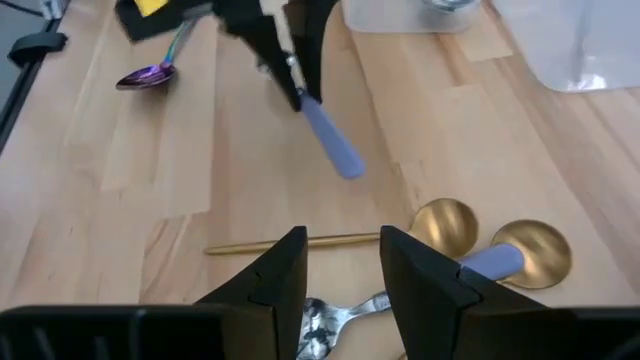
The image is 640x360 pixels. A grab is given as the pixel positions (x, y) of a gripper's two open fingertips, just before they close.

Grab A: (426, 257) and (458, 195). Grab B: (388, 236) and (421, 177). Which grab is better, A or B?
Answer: A

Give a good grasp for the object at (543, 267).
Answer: [[476, 304], [539, 202]]

